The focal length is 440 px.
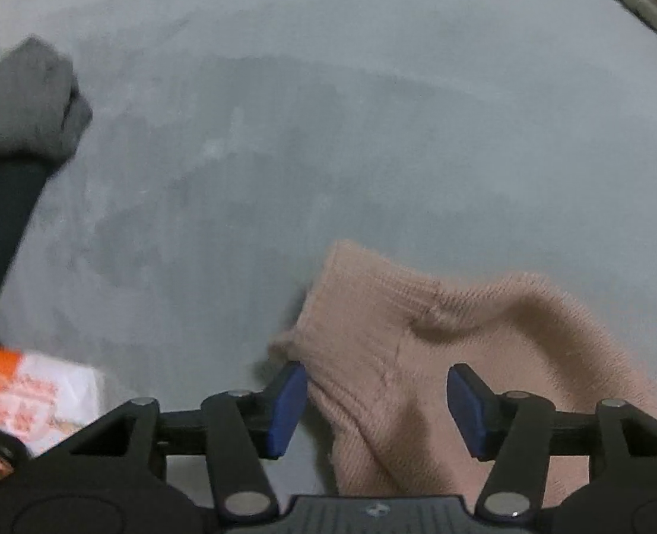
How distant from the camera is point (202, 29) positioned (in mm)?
320

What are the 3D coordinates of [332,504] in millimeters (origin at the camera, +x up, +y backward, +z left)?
(-37, -62, 0)

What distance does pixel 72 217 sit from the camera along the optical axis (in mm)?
224

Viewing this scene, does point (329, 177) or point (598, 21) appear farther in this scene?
point (598, 21)

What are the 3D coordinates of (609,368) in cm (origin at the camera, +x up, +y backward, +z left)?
(-5.0, -17.9, -13.5)

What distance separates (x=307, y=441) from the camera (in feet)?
0.61

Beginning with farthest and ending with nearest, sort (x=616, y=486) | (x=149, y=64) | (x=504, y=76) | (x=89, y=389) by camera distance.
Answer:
1. (x=504, y=76)
2. (x=149, y=64)
3. (x=89, y=389)
4. (x=616, y=486)

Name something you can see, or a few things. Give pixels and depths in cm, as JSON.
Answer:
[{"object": "ribbed sleeve cuff", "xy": [366, 319], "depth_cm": 18.6}]

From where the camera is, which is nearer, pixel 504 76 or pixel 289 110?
pixel 289 110

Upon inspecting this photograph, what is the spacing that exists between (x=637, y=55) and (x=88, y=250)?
2.308 ft

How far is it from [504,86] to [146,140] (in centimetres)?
29.6

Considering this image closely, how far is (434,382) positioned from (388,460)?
0.128 feet

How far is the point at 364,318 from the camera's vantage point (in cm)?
18.6

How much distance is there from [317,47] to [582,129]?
0.808ft

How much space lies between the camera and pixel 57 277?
0.21m

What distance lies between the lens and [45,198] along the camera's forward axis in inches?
8.96

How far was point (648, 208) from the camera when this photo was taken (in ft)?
1.01

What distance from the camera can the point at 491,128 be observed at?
313mm
